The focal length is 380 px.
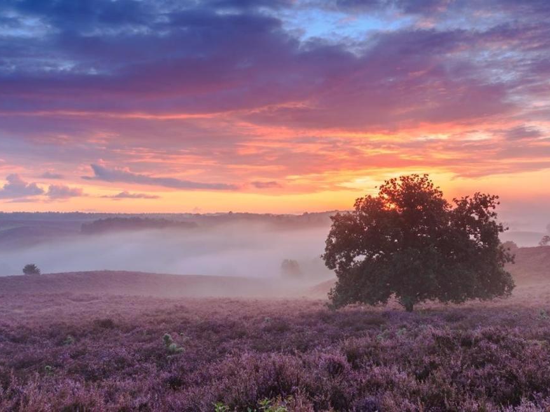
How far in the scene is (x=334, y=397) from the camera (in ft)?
18.5

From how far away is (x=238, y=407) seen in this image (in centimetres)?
543

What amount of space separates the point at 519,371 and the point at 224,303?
3116 cm

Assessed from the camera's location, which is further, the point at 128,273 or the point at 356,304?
the point at 128,273

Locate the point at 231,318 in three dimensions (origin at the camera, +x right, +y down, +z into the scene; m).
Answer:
(-2.26, 6.14, 20.80)

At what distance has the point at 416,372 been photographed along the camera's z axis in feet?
21.3

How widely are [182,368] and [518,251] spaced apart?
67742mm

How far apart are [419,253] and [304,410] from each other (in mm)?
18331

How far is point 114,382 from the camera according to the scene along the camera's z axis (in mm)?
8719

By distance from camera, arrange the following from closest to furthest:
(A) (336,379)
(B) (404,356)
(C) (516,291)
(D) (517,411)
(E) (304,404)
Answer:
(D) (517,411) < (E) (304,404) < (A) (336,379) < (B) (404,356) < (C) (516,291)

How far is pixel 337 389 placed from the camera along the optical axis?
19.0ft

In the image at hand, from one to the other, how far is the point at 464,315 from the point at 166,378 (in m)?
14.8

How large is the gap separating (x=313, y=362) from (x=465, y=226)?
60.0ft

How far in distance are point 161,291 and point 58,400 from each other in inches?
2420

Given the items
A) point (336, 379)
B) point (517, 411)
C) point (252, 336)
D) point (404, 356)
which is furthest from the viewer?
point (252, 336)

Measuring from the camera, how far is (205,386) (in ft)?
22.0

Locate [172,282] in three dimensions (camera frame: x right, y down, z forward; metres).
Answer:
(-18.72, 14.35, 72.43)

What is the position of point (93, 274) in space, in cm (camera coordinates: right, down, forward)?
(-2829, 1088, 6264)

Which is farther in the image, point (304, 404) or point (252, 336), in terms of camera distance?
point (252, 336)

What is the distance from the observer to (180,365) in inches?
414

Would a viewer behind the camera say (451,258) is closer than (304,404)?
No

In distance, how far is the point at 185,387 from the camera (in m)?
7.73

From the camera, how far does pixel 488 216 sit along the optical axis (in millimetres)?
21684
